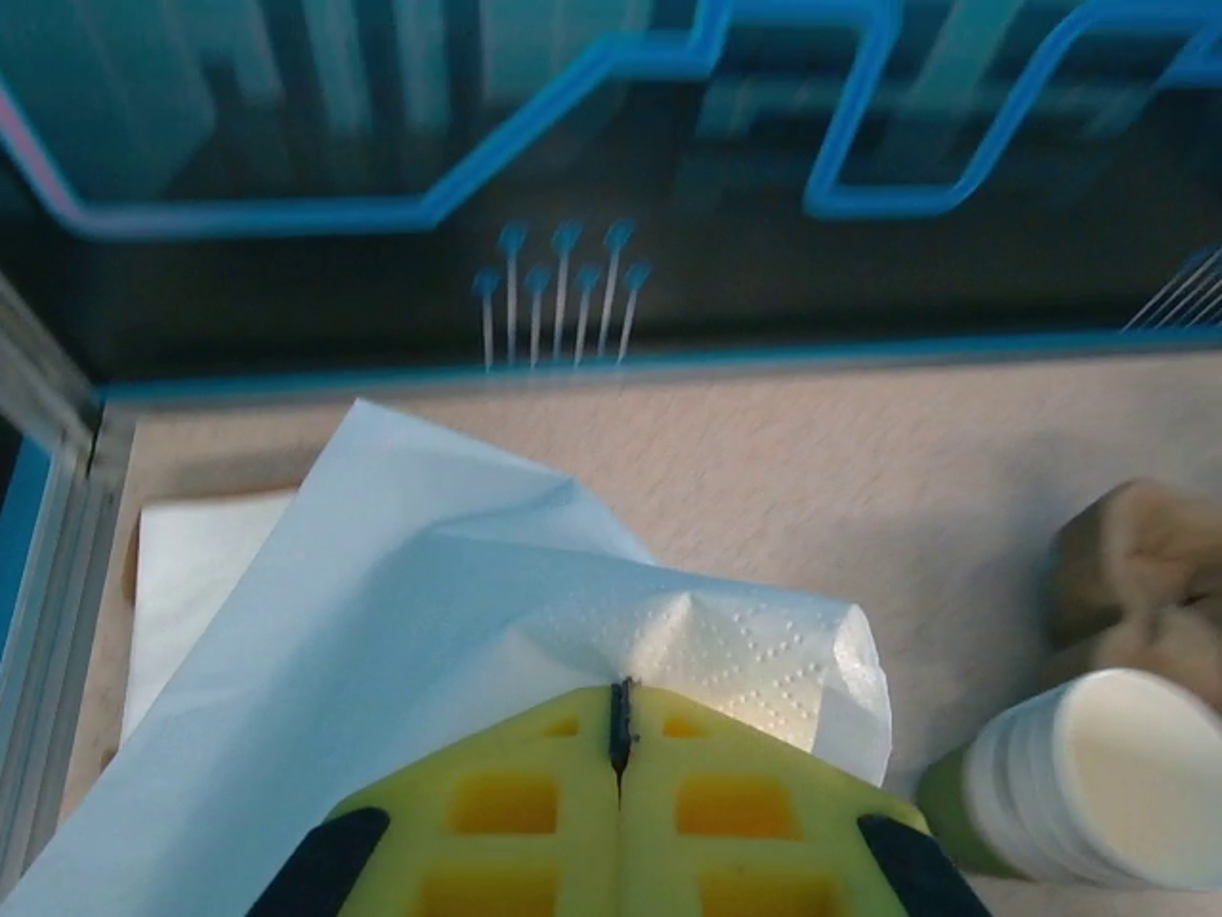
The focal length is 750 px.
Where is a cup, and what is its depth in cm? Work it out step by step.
Position in the image: (1093, 782)
Edge pixels: (1069, 682), (1069, 881)
Span in pixels = 881 − 682 = 199 px
True span ≈ 9.0 cm
Distance = focal length × true span ÷ span in pixels = 750 × 9.0 ÷ 199 = 33.9 cm
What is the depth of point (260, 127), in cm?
41.0
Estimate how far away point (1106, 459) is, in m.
0.625
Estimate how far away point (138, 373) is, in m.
0.558
